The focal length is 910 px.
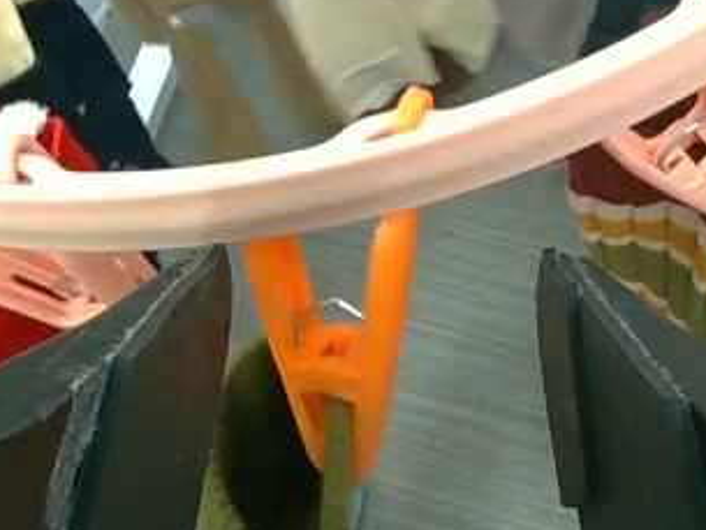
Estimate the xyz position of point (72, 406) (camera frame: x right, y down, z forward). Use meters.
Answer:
(-0.026, 0.013, 0.086)

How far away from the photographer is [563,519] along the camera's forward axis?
500 mm

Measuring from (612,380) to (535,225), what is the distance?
479 mm

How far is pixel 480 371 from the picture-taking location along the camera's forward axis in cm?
54.5

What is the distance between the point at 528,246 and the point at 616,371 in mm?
474

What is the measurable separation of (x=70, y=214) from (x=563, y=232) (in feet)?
1.522

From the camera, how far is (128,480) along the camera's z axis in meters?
0.100

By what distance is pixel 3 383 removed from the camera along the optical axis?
0.094 meters

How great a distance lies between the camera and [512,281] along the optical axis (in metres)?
0.564

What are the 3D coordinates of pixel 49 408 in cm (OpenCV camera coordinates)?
(-2.7, 1.3, 8.4)

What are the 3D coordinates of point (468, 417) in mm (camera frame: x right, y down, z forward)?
(68, 88, 534)

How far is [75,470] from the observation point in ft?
0.279

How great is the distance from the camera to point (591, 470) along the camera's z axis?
123 millimetres

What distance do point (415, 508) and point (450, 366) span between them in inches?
3.28

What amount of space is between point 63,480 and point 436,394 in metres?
0.471

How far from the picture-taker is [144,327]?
4.32 inches

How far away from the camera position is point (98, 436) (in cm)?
9.1
